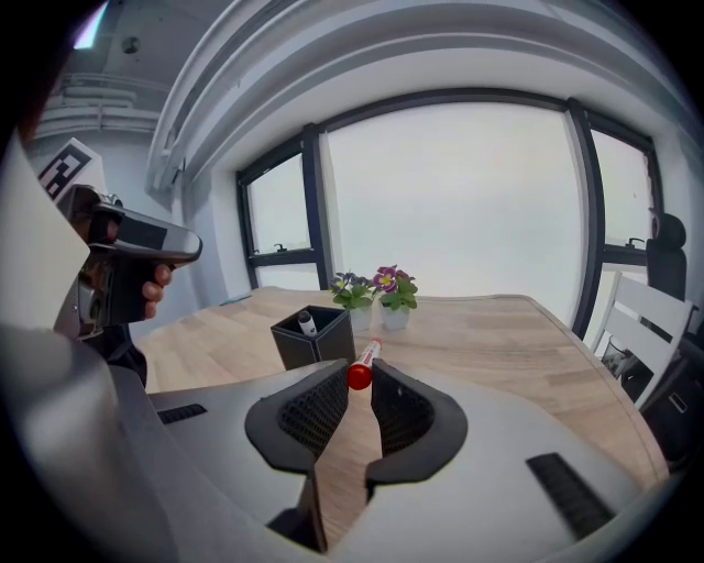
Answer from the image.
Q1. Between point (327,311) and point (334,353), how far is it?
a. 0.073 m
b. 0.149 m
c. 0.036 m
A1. a

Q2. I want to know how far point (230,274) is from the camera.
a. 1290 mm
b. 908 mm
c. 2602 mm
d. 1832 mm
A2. a

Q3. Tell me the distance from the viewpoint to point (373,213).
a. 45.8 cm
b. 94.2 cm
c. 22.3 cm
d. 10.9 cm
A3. b

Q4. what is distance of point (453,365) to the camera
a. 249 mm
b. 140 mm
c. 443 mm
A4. a

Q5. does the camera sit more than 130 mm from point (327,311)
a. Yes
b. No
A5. a

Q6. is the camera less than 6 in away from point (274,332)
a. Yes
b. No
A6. b

